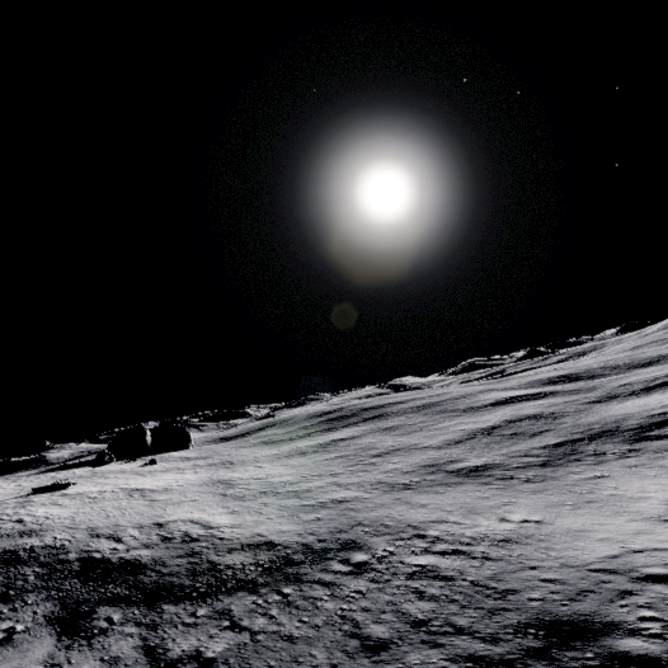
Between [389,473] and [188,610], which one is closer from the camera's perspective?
[188,610]

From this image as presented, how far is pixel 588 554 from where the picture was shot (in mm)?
16944

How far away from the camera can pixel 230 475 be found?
51.0m

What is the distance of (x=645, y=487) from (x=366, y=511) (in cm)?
1678

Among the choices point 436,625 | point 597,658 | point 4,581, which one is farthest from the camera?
point 4,581

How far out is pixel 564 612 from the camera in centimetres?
1368

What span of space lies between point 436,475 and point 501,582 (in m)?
17.6

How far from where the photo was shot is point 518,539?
19.8 meters

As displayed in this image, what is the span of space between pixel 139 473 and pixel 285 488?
3310 centimetres

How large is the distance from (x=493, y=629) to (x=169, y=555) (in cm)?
2034

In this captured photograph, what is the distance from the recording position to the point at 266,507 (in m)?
33.2

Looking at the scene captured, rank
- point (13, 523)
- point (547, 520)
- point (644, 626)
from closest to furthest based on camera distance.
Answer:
point (644, 626) < point (547, 520) < point (13, 523)

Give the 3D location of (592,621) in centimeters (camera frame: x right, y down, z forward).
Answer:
(846, 952, 1295)

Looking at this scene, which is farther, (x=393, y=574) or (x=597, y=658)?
(x=393, y=574)

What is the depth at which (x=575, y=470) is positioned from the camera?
1122 inches

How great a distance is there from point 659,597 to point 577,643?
3599 millimetres

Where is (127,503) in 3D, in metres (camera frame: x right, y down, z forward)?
(-19.32, 16.13, 37.18)

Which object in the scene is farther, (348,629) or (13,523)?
(13,523)

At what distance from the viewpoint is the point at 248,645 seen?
15720mm

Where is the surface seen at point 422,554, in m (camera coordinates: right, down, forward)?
(4.50, 11.40, 20.29)

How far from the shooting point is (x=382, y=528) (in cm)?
2460

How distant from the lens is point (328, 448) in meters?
62.5

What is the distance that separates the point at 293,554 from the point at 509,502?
13.7 m
